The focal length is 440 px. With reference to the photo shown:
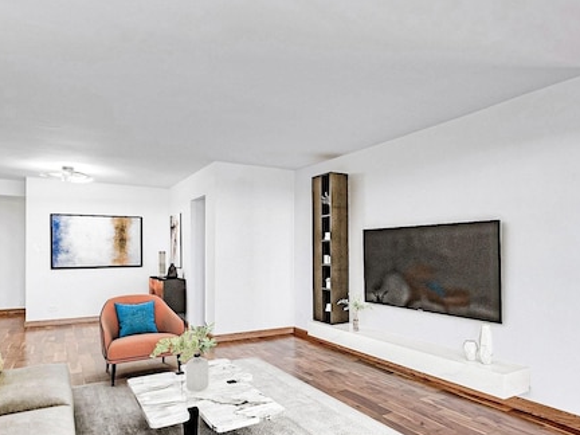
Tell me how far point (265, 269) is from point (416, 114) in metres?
3.47

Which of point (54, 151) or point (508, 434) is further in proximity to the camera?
point (54, 151)

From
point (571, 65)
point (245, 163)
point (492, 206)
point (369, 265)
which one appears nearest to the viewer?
point (571, 65)

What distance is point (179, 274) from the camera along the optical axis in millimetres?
8270

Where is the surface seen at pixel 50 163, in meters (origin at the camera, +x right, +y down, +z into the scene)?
(-3.42, -0.77, 6.76)

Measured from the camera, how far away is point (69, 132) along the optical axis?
5028mm

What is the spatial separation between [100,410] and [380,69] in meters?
3.44

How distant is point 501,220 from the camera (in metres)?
3.69

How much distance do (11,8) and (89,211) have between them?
6.58 m

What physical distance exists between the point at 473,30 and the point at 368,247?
3.19 metres

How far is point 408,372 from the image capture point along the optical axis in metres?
4.35

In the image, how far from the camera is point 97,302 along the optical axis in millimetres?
8554

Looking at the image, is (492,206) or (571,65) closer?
(571,65)

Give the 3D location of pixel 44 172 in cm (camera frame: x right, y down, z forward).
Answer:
(-388, -70, 750)

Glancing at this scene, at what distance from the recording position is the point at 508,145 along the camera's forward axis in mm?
3662

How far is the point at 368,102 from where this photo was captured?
151 inches

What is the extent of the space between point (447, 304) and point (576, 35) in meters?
2.49

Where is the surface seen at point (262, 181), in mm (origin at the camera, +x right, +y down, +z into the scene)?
(-395, -527, 6787)

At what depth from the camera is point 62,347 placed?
6185mm

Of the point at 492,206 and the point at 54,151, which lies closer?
the point at 492,206

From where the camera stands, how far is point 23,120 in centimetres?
459

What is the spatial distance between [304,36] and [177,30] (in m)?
0.72

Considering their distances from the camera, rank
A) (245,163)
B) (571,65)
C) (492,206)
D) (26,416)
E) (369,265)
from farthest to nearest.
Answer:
(245,163)
(369,265)
(492,206)
(571,65)
(26,416)
